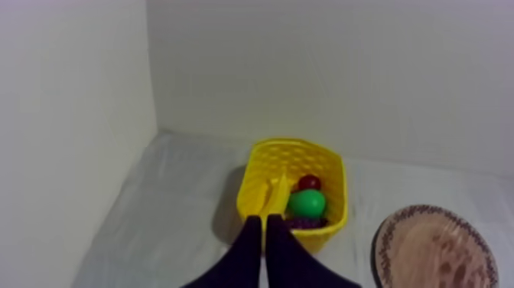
distance between the green fruit at 306,204 and the small red fruit at 309,183 (metres): 0.07
gripper opening for the green fruit at 306,204 (metres): 0.08
estimated depth of the green fruit at 306,204 (metres): 0.57
the small red fruit at 309,183 depth (from camera) (metres): 0.63
